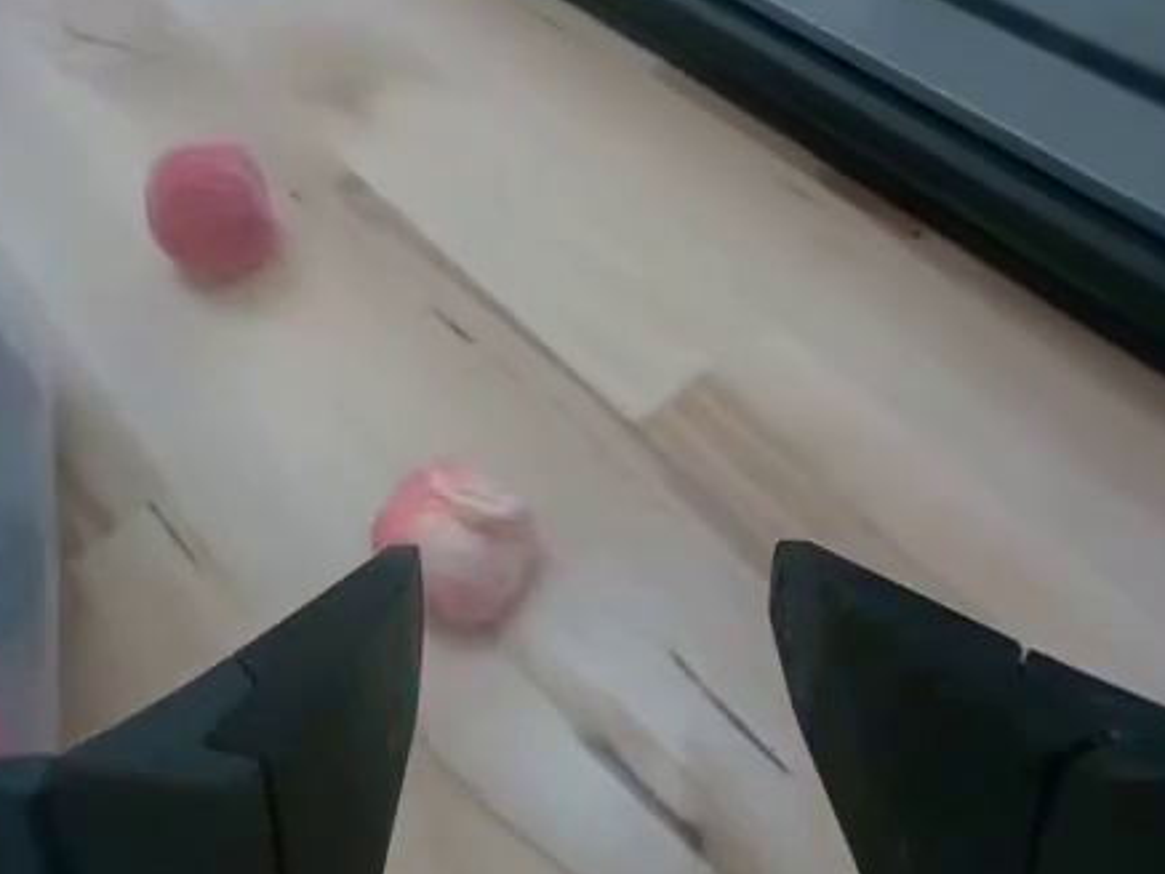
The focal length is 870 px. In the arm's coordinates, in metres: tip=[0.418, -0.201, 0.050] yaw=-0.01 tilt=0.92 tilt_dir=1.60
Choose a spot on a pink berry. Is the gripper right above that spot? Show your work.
Pink berry: pixel (209, 203)
Spot straight below the gripper: (590, 702)
Offset right in the picture ~ -0.088 m
Offset up in the picture ~ 0.117 m
Picture right, in the arm's axes = (cos(yaw), sin(yaw)) = (cos(-0.01), sin(-0.01)) = (1.000, -0.010)
Picture up, in the arm's axes = (-sin(yaw), cos(yaw)) = (0.010, 1.000)
Move = offset right * picture right + offset up * picture up = -0.088 * (1.000, -0.010) + 0.117 * (0.010, 1.000) = (-0.087, 0.118) m
New position = tip + move = (0.418, -0.201) + (-0.087, 0.118) = (0.331, -0.083) m
Length of the move = sqrt((-0.087)**2 + 0.118**2) = 0.147 m
Lined up (within 0.02 m)? 0.147 >= 0.02, so no
